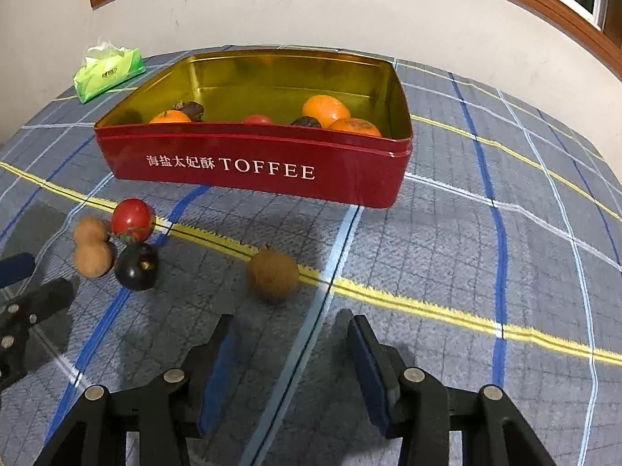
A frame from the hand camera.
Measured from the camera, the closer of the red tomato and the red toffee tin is the red tomato.
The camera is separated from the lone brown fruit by 12 cm.
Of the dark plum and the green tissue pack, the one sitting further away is the green tissue pack.
